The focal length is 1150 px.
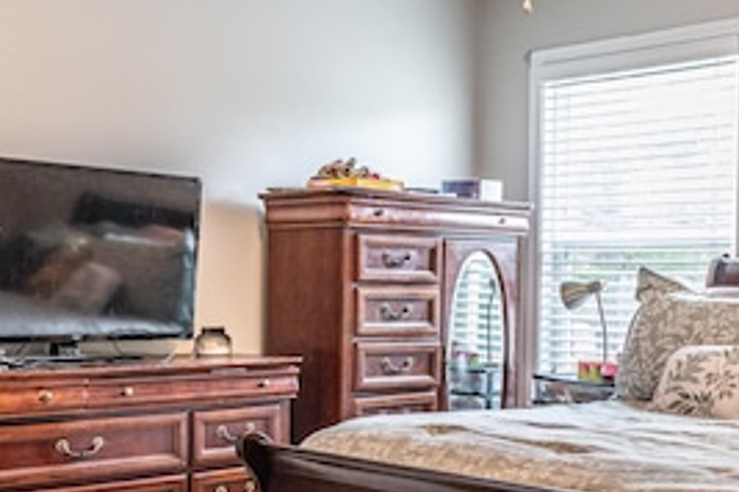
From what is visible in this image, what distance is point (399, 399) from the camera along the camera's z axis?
14.9 ft

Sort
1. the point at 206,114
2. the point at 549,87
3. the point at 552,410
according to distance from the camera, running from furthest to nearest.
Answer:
the point at 549,87, the point at 206,114, the point at 552,410

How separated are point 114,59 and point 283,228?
3.01 ft

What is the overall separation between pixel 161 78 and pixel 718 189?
2317 mm

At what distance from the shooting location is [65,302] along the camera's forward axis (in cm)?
375

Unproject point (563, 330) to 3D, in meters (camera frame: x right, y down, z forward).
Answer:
(0.91, 0.40, 5.35)

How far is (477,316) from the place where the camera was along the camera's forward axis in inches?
199

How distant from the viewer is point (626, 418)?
3403 millimetres

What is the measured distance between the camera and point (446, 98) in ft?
18.3

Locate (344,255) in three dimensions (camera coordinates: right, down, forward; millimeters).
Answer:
(-93, 39, 4366)

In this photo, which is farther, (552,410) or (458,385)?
(458,385)

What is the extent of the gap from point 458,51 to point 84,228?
8.03 ft

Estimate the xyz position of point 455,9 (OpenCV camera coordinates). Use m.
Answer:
(0.42, -1.14, 5.62)

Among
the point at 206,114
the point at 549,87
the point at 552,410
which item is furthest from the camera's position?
the point at 549,87

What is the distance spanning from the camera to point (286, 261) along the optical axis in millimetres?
4623

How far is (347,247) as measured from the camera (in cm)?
437

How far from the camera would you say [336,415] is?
14.3 feet

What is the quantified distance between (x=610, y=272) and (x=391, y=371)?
4.11ft

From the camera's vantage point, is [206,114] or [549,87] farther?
[549,87]

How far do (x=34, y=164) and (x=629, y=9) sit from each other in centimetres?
275

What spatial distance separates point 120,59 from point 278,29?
2.56ft

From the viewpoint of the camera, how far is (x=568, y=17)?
17.5 ft

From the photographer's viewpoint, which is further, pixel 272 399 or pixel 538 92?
pixel 538 92
